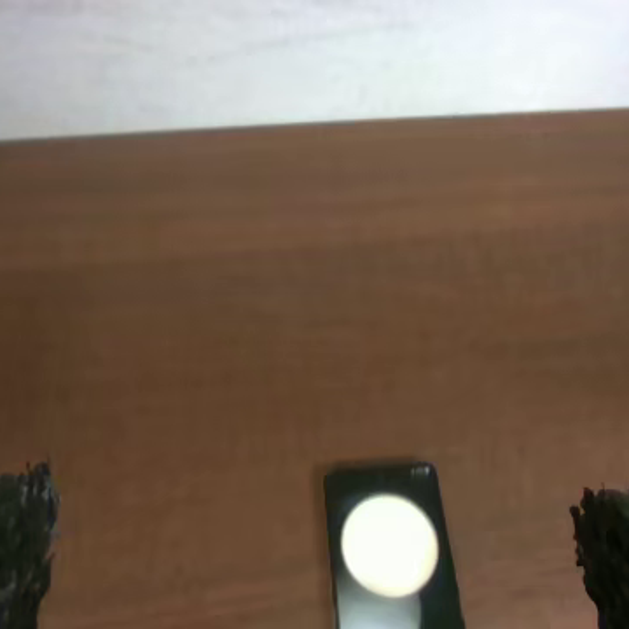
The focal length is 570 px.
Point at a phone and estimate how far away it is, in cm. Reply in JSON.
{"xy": [387, 525], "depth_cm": 33.5}
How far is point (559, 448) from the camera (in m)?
0.373
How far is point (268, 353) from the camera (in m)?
0.402
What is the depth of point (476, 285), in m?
0.443
